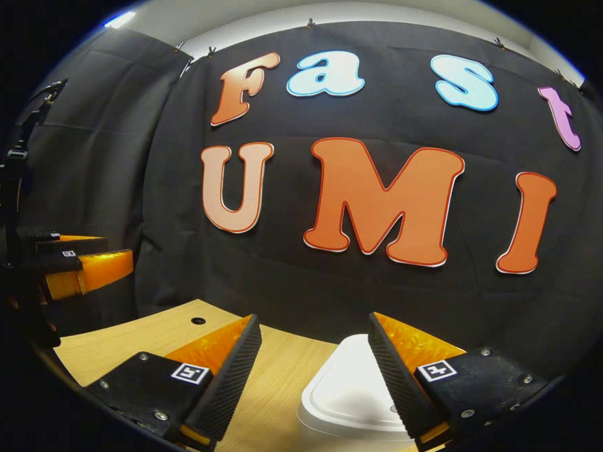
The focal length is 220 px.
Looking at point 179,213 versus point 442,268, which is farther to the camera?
point 179,213

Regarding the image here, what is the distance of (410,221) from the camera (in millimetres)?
428

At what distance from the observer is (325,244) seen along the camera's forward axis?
51.8cm

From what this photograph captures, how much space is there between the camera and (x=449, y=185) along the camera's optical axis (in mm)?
382

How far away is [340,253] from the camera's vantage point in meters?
0.506

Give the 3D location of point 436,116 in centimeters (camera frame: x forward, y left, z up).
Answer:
(36.4, -28.3, 27.3)

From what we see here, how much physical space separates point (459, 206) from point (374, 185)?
0.629 ft

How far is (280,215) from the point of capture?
56.3 cm

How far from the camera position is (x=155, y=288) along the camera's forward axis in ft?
2.210

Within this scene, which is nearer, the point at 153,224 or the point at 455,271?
the point at 455,271

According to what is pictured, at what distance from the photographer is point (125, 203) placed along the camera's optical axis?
2.123 feet

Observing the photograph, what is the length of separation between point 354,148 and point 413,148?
13.0cm

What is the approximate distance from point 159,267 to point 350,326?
67.4cm

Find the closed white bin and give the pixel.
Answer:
[350, 397]

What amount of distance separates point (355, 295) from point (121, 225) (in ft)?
2.761

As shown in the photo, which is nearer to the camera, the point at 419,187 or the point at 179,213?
the point at 419,187

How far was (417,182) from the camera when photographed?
16.20 inches

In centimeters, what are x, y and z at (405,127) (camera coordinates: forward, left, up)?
(40.0, -21.7, 24.3)
